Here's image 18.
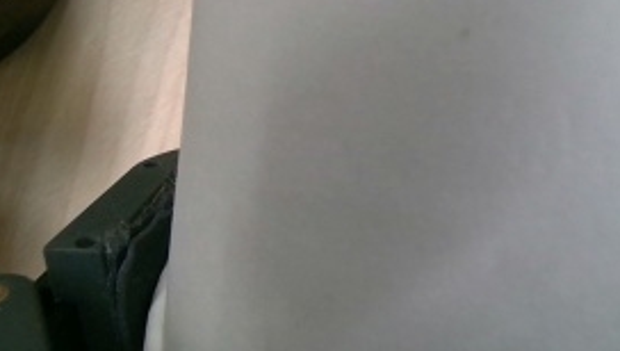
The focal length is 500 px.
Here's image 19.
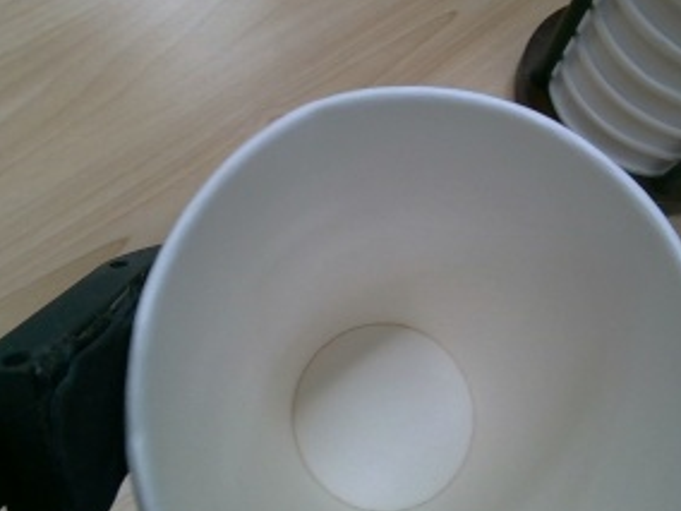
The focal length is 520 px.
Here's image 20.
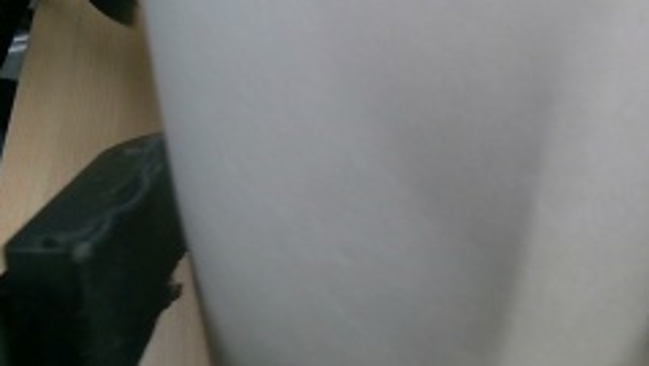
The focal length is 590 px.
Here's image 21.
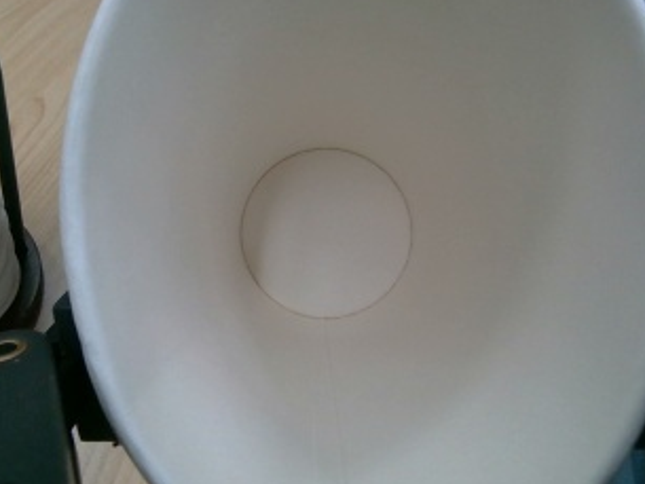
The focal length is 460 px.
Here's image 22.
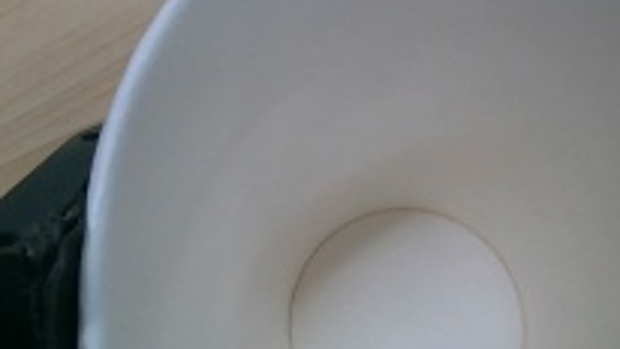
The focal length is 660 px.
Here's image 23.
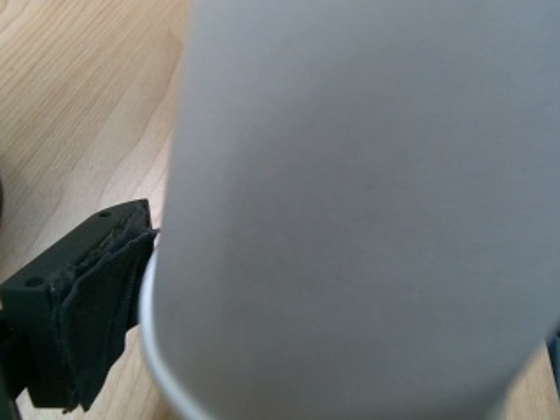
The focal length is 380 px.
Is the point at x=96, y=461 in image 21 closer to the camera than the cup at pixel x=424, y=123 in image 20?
no
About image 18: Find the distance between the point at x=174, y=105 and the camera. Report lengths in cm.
16.5 cm
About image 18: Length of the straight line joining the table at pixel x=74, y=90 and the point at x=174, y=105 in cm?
3.1 cm
